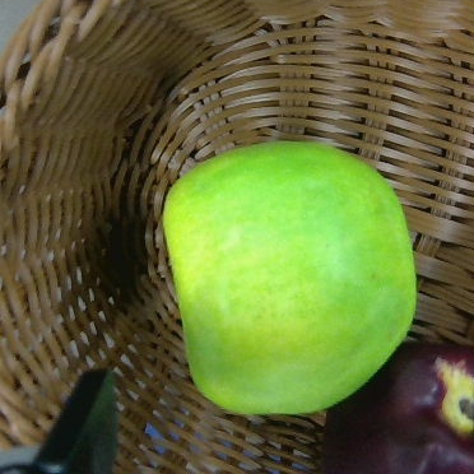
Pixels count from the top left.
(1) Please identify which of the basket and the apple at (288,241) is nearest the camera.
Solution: the apple
